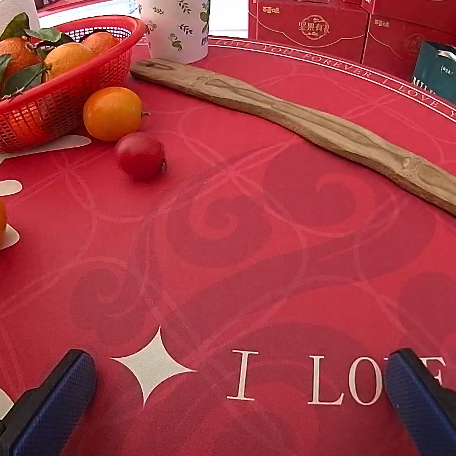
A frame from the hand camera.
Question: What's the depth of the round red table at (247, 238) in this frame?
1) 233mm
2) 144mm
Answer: 2

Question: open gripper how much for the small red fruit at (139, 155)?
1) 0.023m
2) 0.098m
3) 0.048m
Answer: 1

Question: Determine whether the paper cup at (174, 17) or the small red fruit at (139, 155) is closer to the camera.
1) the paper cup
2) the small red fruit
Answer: 2

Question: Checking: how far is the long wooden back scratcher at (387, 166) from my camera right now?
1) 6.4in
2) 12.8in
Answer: 1

